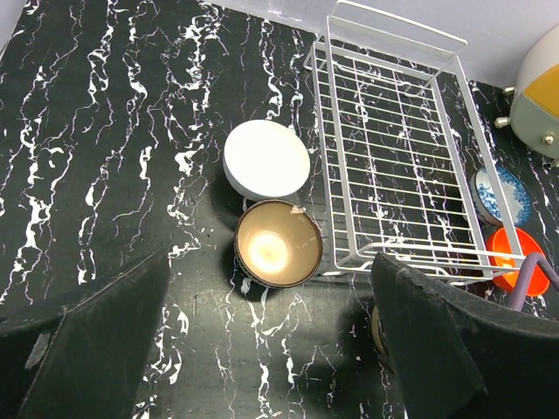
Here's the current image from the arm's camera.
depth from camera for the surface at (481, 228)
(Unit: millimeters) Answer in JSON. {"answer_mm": 615}
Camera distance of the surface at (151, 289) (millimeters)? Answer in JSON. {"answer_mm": 127}
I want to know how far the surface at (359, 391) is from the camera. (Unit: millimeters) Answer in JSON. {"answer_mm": 435}
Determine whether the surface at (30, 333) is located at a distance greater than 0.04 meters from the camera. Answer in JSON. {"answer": true}
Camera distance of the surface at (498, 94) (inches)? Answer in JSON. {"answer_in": 31.7}
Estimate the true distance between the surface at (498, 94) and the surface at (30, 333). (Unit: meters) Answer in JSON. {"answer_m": 0.988}
